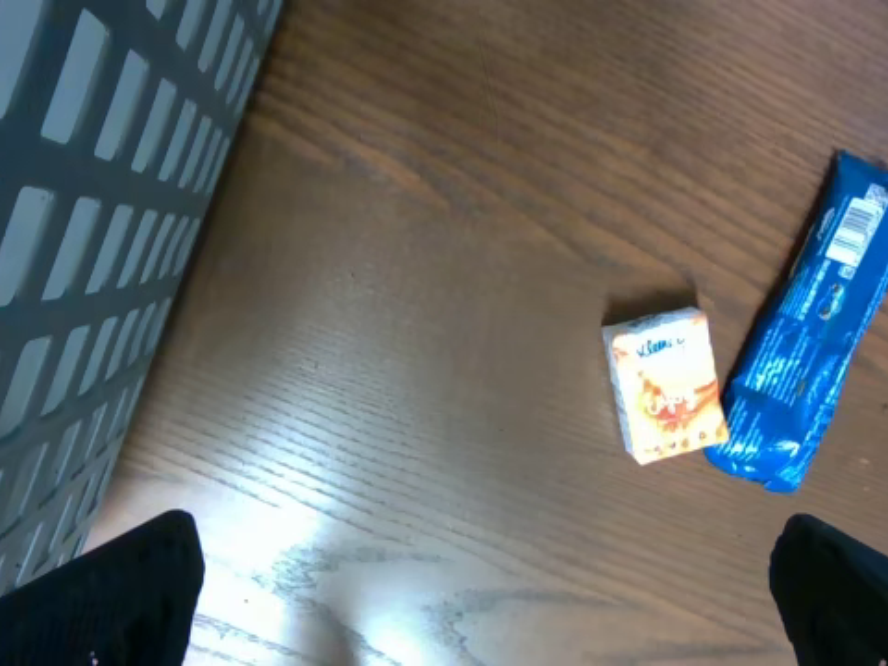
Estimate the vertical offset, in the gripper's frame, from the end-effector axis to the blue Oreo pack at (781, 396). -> Down: 4.1 inches
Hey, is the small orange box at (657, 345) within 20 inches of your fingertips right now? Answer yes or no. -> Yes
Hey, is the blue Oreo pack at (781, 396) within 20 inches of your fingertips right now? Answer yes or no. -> Yes
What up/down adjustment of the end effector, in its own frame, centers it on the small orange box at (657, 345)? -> Down: 2.7 inches
